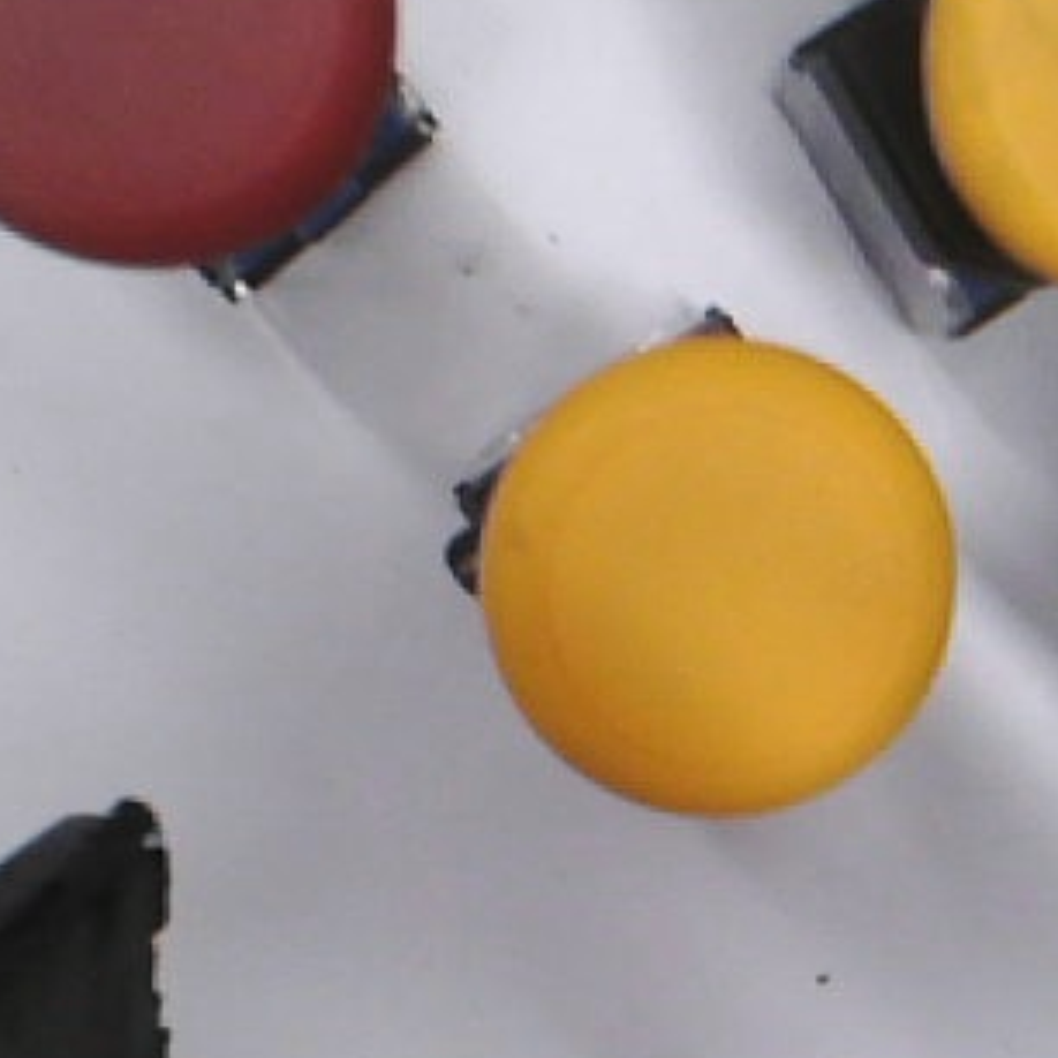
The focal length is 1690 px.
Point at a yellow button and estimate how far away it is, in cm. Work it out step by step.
Pixel: (713, 541)
Edges: (717, 340), (717, 814)
Size in pixels = 814 - 340 = 474 px
Real size ≈ 3.8 cm
Depth = focal length · real size / size in pixels = 1690 · 3.8 / 474 = 13.5 cm
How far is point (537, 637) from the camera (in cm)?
13.4
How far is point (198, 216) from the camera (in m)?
0.126
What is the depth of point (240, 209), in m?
0.127
